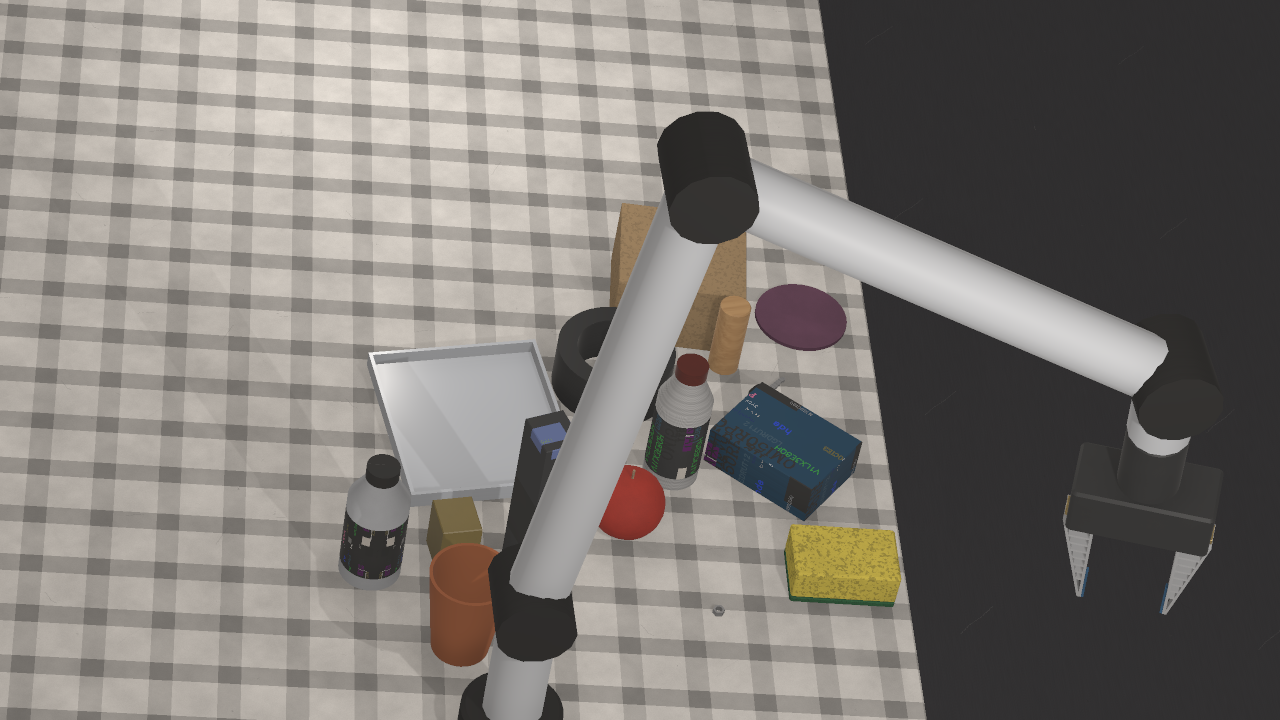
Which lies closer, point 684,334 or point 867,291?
point 684,334

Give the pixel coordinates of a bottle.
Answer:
(375,526)

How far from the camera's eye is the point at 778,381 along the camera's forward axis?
139.65 inches

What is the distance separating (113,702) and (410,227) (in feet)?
2.25

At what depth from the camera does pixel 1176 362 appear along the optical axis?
2.87 metres

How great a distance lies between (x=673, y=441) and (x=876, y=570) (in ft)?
0.73

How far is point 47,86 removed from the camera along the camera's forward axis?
12.153 ft

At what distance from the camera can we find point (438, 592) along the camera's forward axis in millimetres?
3164

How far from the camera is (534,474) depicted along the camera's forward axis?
3.21 metres

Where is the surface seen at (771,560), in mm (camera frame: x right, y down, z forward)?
(121, 185, 3378)

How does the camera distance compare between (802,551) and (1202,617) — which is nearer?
(802,551)

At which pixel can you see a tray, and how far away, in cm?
(460, 414), 345.0 cm

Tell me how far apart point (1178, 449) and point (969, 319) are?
0.24m

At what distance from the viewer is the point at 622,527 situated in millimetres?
3332

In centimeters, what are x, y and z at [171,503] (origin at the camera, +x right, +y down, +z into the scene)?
(-42.4, 13.0, 331.8)

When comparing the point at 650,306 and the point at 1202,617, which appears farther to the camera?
the point at 1202,617

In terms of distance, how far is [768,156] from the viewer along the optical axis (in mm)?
3793

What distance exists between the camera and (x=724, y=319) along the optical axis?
349.9cm

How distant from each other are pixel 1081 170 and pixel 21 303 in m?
1.92
